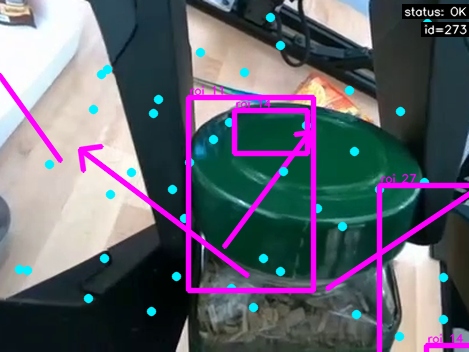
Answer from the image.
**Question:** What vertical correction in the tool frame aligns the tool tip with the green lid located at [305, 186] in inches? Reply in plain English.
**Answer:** Shift 1.1 inches up to line up.

